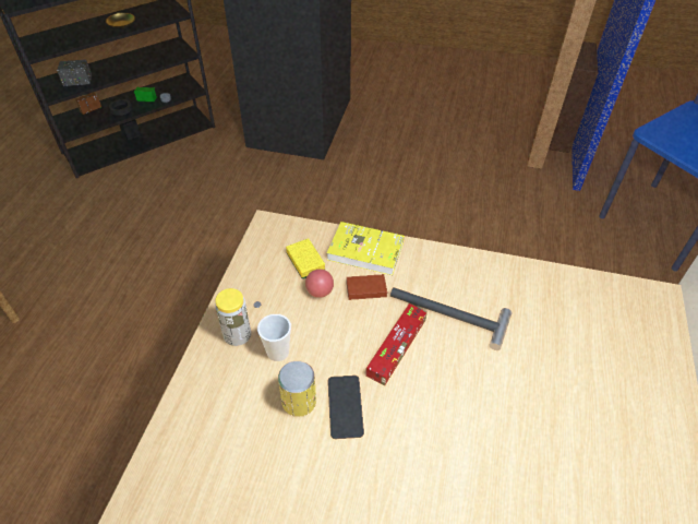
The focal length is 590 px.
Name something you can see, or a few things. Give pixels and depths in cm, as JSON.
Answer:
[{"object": "jar", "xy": [232, 317], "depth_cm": 127.5}, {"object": "ball", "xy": [320, 283], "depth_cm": 140.9}, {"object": "hammer", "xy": [461, 316], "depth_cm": 139.7}, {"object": "book", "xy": [365, 248], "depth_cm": 153.3}]

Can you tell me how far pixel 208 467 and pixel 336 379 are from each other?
12.53 inches

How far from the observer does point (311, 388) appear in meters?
1.184

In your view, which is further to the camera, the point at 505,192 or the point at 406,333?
the point at 505,192

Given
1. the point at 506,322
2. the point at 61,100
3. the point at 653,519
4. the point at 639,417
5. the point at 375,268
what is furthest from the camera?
the point at 61,100

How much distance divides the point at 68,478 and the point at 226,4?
1886 millimetres

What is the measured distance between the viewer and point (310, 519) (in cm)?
110.8

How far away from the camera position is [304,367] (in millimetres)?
1199

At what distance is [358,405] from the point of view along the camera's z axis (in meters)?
1.255

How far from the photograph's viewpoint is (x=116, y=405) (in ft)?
6.700

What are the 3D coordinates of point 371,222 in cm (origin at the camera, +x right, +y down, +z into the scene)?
(10.1, -17.9, 265.2)

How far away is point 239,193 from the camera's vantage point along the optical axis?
2772mm

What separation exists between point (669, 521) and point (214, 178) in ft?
7.598

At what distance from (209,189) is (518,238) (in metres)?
1.437

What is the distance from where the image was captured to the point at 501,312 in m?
1.406

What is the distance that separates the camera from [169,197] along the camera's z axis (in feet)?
9.034

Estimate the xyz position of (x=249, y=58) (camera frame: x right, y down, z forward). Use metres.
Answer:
(-0.442, -0.901, 2.613)
